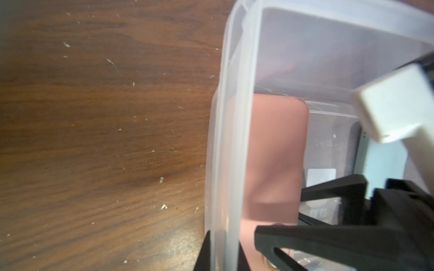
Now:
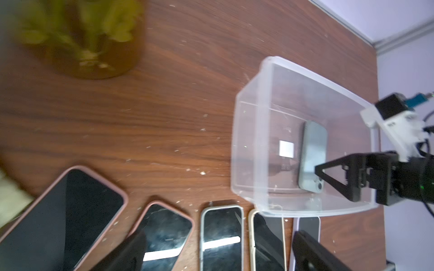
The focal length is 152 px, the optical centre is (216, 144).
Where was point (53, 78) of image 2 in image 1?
out of view
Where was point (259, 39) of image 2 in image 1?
out of view
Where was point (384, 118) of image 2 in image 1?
moved
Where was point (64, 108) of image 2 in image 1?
out of view
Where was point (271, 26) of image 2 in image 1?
out of view
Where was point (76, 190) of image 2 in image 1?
out of view
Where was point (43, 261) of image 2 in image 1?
out of view
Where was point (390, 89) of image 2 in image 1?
out of view
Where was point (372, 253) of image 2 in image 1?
out of view
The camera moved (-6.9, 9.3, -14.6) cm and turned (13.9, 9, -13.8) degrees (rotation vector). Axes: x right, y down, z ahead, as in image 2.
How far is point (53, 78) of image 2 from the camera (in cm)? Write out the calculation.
In image 1: out of view, so can't triangulate
Estimated depth ≈ 18.2 cm
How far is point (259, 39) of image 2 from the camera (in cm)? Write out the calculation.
In image 1: out of view, so can't triangulate
Estimated depth ≈ 32.6 cm
